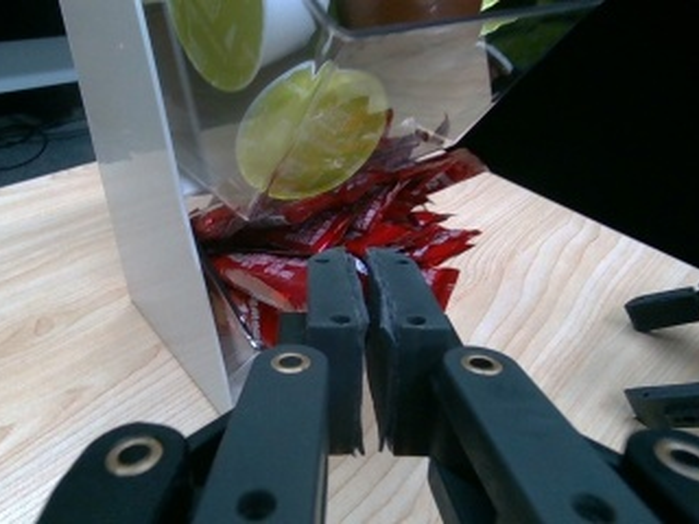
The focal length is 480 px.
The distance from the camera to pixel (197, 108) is 15.6 centimeters.
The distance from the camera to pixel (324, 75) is 11.3 centimeters.
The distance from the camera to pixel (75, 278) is 30.8 centimeters.
